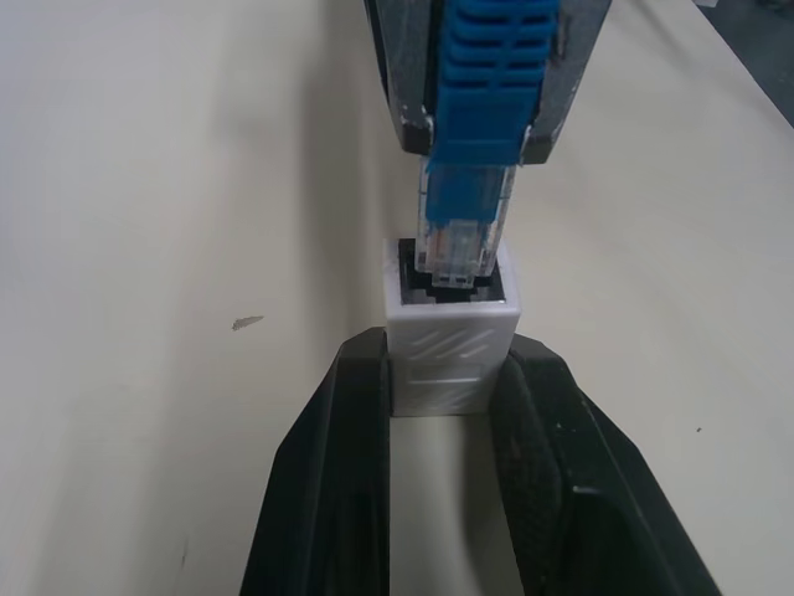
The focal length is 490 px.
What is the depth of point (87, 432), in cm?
9.3
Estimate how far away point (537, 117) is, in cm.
6.0
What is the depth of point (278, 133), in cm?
15.0
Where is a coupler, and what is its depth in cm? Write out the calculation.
Pixel: (453, 338)
Edges: (386, 327), (516, 323)
Span in the image = √((516 - 386)² + (327 - 323)²) = 130 px
Physical span ≈ 2.0 cm
Distance from the camera = focal length · physical span / span in the image = 490 · 2.0 / 130 = 7.5 cm
